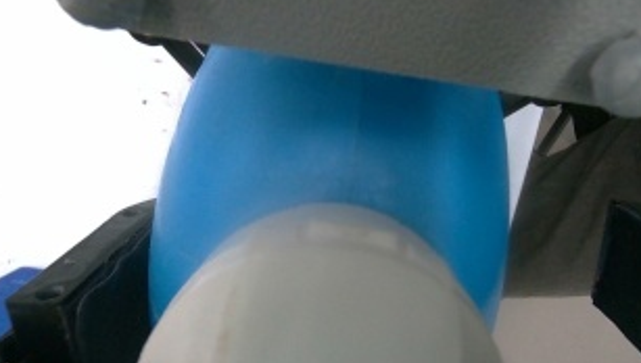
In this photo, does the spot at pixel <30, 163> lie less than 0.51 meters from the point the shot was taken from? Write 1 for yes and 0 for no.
1

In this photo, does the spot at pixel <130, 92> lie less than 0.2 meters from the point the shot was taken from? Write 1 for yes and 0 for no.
0

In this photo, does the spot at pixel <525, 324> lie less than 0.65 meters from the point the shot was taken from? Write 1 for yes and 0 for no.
0

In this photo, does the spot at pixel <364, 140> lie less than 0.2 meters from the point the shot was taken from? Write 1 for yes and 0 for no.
1

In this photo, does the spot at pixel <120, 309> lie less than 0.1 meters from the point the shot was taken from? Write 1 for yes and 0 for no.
1

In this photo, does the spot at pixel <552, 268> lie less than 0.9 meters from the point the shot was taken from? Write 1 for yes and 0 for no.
1

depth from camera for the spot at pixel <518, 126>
It's 0.335 meters away.

